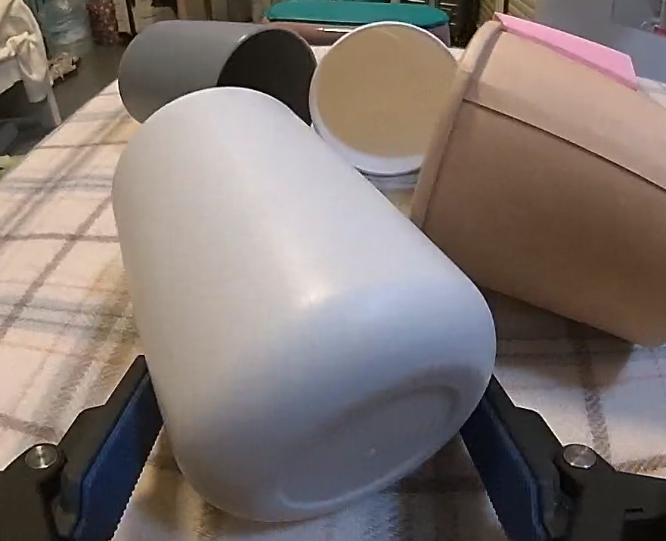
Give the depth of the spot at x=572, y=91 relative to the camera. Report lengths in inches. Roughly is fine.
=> 4 inches
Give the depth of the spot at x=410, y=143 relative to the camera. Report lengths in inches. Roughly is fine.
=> 8 inches
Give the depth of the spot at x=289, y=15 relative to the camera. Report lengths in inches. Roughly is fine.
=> 27 inches
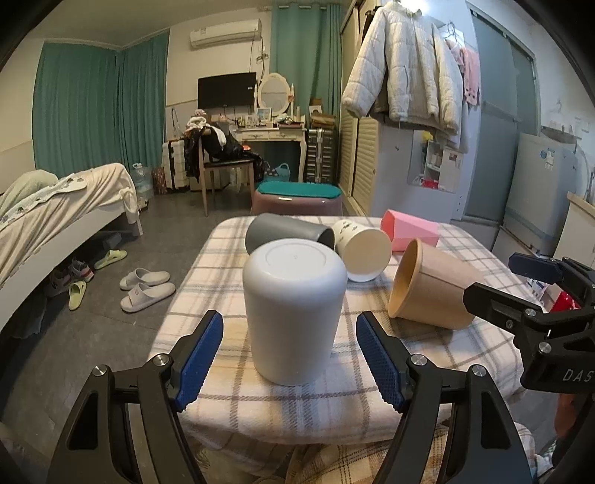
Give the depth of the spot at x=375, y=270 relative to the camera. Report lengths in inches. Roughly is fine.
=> 11 inches
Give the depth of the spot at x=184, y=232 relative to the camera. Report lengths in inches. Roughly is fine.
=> 62 inches
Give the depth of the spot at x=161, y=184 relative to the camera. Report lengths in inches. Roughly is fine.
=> 96 inches
